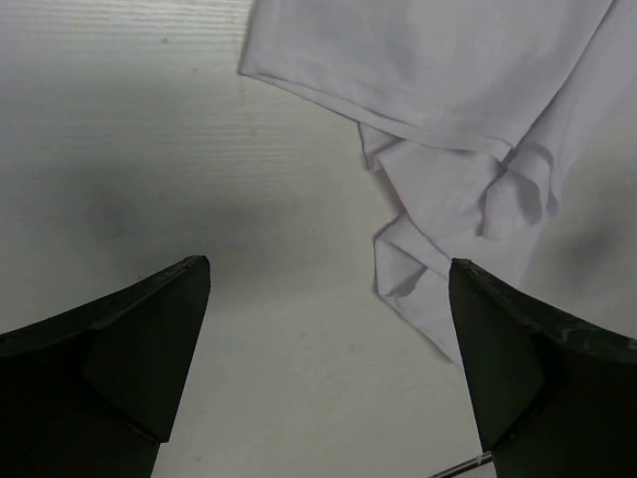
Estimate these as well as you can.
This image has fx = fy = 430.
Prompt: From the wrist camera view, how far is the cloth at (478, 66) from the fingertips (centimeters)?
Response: Something like 22.0 cm.

